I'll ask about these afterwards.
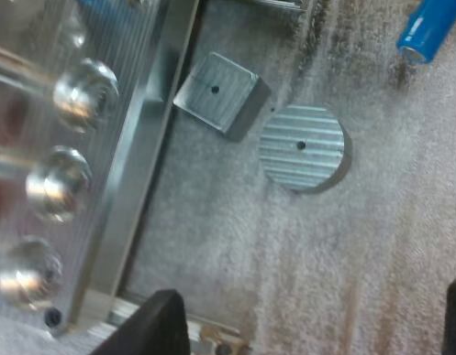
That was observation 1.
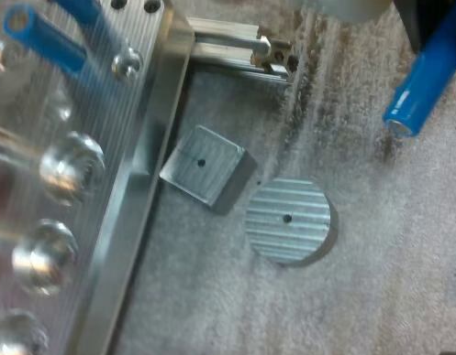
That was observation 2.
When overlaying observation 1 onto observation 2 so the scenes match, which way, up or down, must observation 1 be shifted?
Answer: down
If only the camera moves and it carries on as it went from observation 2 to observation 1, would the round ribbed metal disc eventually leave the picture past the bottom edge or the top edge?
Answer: the top edge
